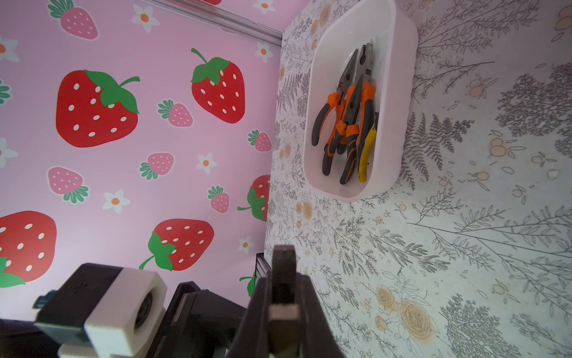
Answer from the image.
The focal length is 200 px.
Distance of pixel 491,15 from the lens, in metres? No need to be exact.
0.20
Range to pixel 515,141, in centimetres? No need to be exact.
18
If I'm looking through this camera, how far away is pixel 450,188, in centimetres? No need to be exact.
22
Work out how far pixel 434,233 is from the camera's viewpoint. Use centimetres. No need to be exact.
23
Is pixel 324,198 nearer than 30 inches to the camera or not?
yes
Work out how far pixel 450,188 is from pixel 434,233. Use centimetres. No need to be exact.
5
